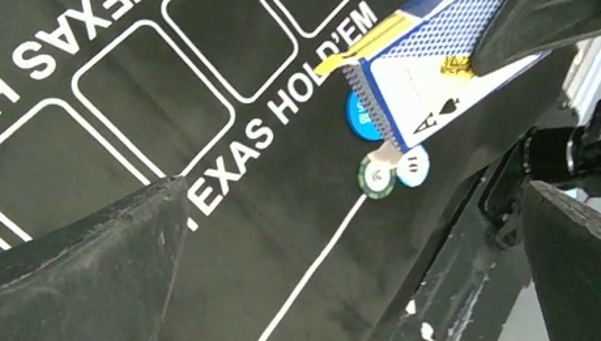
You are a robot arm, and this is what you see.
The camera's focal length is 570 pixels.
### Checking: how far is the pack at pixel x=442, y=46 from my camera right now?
It's 0.234 m away.

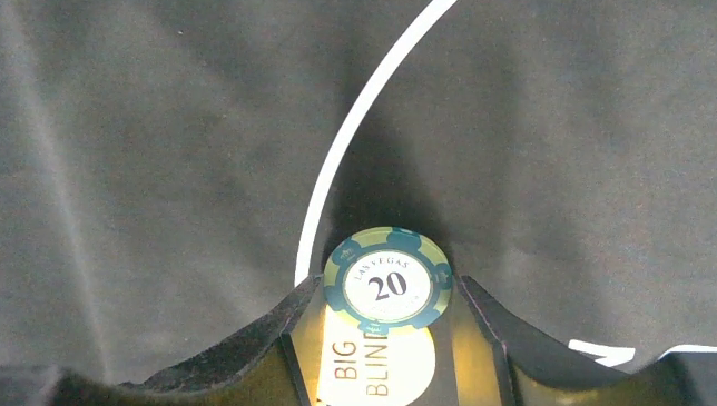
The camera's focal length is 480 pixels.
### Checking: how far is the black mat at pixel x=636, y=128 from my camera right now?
It's 0.130 m away.

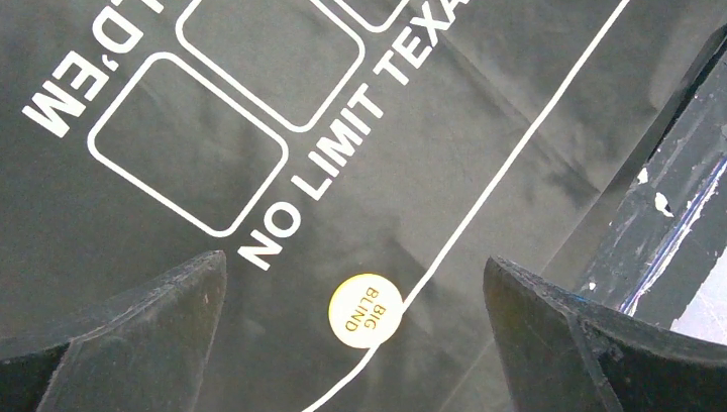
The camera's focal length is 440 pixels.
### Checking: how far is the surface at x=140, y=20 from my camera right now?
It's 0.236 m away.

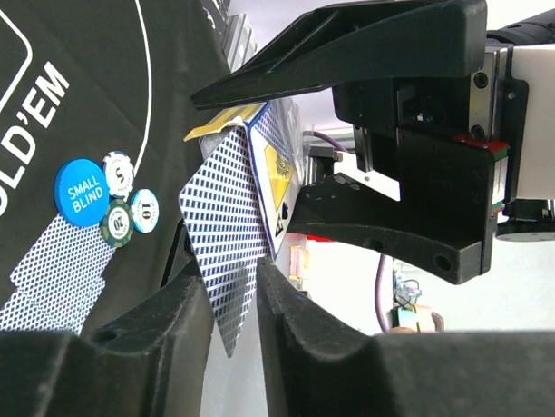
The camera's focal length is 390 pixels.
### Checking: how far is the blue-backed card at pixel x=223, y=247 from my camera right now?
It's 0.132 m away.

